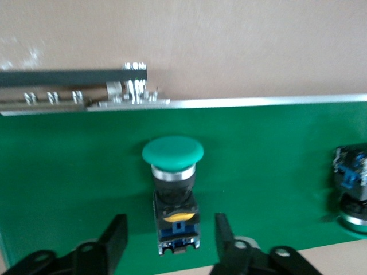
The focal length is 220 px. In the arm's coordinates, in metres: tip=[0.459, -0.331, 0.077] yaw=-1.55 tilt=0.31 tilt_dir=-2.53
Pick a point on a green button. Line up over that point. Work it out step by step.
Green button: at (172, 194)
Going straight down, the gripper lands at: (171, 224)
Offset right in the picture ≈ 0.001 m
Offset up in the picture ≈ 0.031 m
Picture right, in the arm's axes = (cos(yaw), sin(yaw)) = (cos(-1.55), sin(-1.55)) = (0.021, -1.000)
Picture up, in the arm's axes = (-sin(yaw), cos(yaw)) = (1.000, 0.021)
Move = offset right · picture right + offset up · picture up = 0.001 · (0.021, -1.000) + 0.031 · (1.000, 0.021) = (0.031, 0.000) m
Target = tip + move = (0.459, -0.331) + (0.031, 0.000) = (0.490, -0.331) m
Length of the move = √(0.031² + 0.000²) = 0.031 m
Lined up already (within 0.02 m)? 0.031 ≥ 0.02, so no
